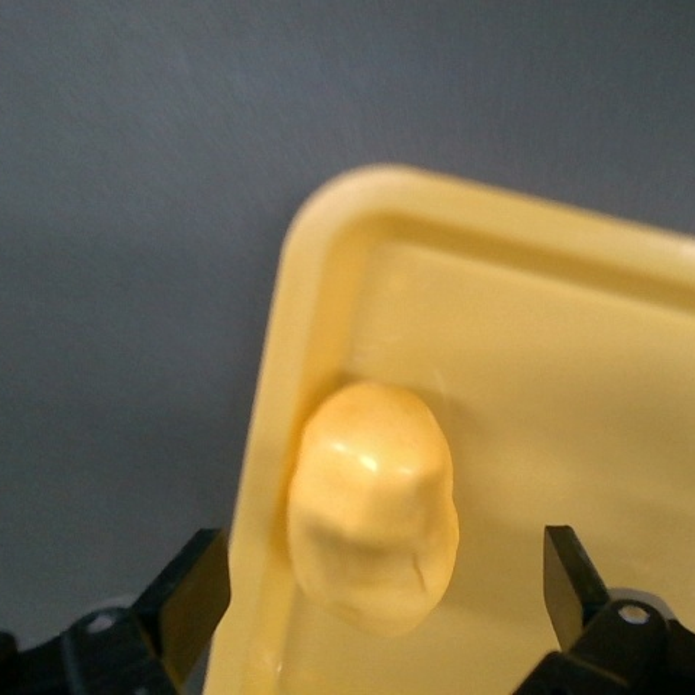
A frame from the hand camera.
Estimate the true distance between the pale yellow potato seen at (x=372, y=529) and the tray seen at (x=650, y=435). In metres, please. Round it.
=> My estimate is 0.12 m.
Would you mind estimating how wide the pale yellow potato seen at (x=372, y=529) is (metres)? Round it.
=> 0.06 m wide.
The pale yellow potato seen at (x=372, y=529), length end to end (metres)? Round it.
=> It comes to about 0.09 m.
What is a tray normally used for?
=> Holding or carrying things
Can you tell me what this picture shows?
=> A smooth, pale yellow, potato-like lump sits in the corner of a yellow tray on a dark grey surface, with two black gripper fingers at the bottom of the view.
